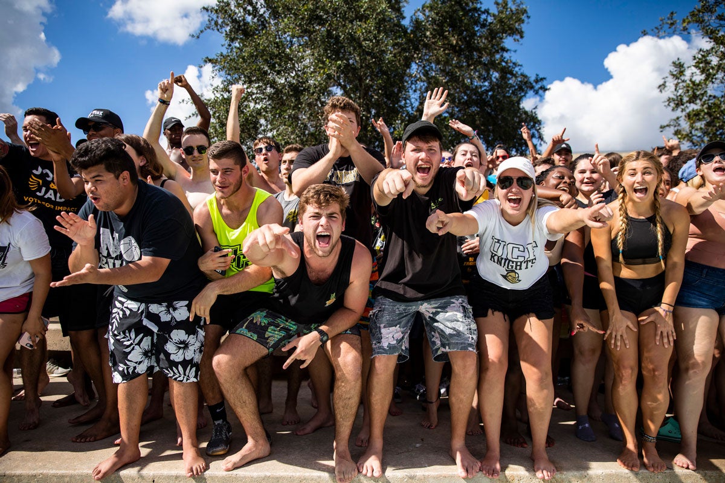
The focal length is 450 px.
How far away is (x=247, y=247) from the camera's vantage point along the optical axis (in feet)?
10.1

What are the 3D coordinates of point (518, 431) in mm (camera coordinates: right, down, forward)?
(1328, 1615, 3863)

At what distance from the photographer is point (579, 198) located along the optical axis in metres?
4.95

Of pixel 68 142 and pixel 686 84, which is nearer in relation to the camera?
pixel 68 142

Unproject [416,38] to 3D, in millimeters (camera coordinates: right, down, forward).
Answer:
(1721, -6472, 14469)

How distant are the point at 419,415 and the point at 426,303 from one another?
1448 mm

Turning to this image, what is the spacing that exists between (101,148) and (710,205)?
4.76 metres

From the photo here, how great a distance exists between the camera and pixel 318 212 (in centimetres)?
332

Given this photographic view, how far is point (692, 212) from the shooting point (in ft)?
12.7

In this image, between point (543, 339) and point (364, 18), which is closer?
point (543, 339)

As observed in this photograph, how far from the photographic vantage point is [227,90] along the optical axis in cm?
1406

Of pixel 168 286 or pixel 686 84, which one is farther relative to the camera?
pixel 686 84

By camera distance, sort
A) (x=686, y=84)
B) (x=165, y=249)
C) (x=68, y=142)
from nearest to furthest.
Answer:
(x=165, y=249) → (x=68, y=142) → (x=686, y=84)

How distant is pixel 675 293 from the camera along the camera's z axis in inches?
142

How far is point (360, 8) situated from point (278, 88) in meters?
3.23

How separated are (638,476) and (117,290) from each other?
164 inches

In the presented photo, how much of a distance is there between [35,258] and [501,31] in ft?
51.6

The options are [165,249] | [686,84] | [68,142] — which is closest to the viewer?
[165,249]

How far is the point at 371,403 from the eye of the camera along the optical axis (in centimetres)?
343

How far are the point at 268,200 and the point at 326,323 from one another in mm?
1143

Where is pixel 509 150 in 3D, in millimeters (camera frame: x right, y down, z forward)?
(5125, -3202, 15898)

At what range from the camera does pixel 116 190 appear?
10.5ft

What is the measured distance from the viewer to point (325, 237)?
3.33 m
